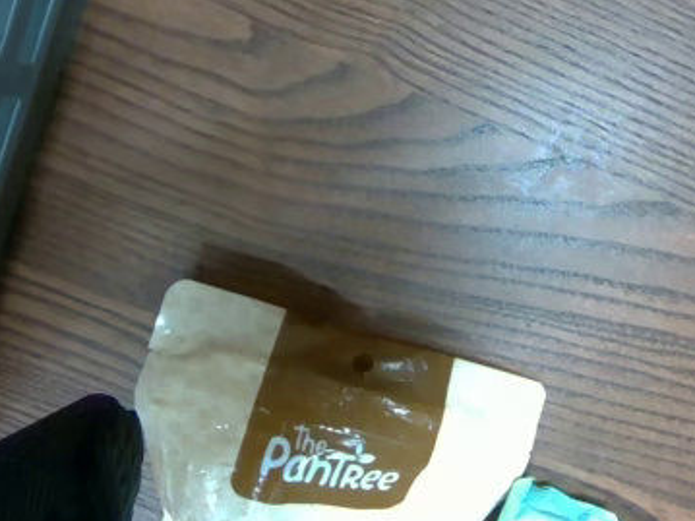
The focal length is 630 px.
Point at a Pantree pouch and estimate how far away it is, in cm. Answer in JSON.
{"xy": [339, 440], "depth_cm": 22.8}
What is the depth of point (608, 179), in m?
0.258
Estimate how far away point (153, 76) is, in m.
0.242
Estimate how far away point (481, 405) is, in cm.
25.0
